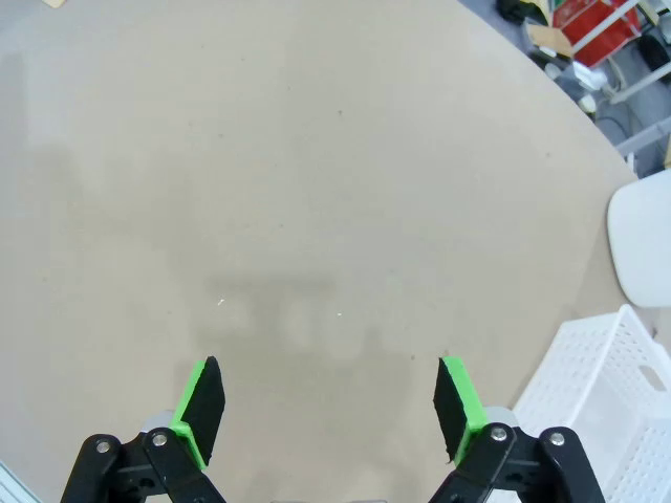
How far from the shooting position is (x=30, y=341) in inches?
8.08

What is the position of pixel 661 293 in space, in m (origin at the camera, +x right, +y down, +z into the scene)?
(0.306, 0.031, 0.265)

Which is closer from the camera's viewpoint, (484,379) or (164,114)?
(164,114)

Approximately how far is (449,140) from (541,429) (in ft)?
0.75

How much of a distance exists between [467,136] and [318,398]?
9.10 inches

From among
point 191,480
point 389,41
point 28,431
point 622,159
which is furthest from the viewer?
point 622,159

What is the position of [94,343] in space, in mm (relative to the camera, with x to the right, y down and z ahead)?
(-162, 55, 216)

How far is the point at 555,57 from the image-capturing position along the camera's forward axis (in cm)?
136.7

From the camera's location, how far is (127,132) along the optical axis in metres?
0.24

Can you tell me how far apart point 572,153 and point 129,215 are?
0.39m

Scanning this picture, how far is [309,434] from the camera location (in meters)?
0.24

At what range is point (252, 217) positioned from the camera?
0.25m

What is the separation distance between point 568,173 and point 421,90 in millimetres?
162

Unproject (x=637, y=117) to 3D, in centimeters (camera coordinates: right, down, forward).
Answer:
(170.3, -81.1, 156.0)

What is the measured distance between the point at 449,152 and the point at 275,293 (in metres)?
0.17

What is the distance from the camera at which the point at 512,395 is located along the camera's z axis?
26.8 cm

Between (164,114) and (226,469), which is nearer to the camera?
(226,469)

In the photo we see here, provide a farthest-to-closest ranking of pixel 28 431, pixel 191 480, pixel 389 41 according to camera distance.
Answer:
1. pixel 389 41
2. pixel 28 431
3. pixel 191 480

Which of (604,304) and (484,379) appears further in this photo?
(604,304)

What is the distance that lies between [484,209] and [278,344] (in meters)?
0.19

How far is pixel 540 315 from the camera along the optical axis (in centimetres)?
28.2

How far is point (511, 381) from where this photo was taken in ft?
0.88

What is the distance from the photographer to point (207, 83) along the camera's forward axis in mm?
253
